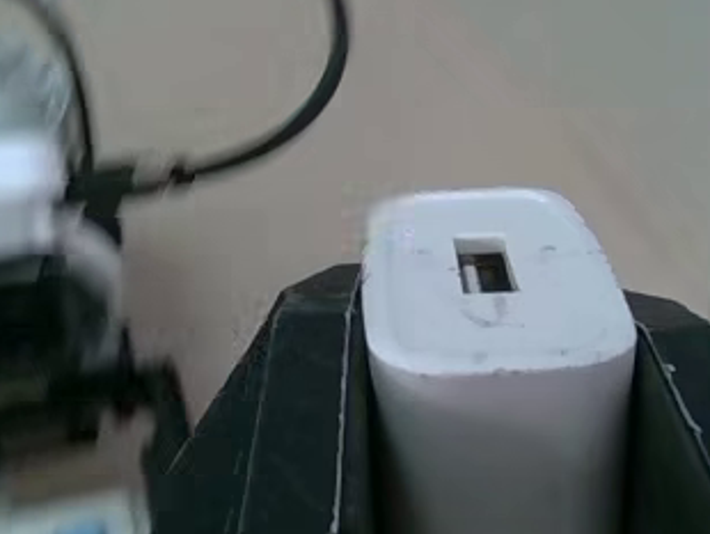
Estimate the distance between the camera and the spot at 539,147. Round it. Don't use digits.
forty-five centimetres
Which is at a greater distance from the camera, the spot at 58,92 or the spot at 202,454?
the spot at 58,92
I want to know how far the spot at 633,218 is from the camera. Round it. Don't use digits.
forty-one centimetres
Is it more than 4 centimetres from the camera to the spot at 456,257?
yes
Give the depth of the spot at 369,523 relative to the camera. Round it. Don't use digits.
seven centimetres
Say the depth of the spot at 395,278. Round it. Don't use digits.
eight centimetres
